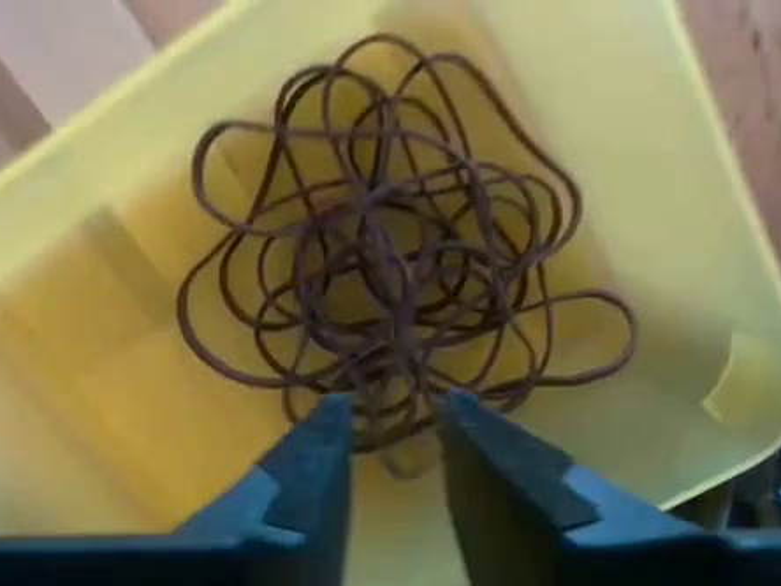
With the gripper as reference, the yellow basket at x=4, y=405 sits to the left.
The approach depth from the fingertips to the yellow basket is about 6 cm.
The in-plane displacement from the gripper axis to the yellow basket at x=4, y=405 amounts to 12 cm left and 3 cm down.
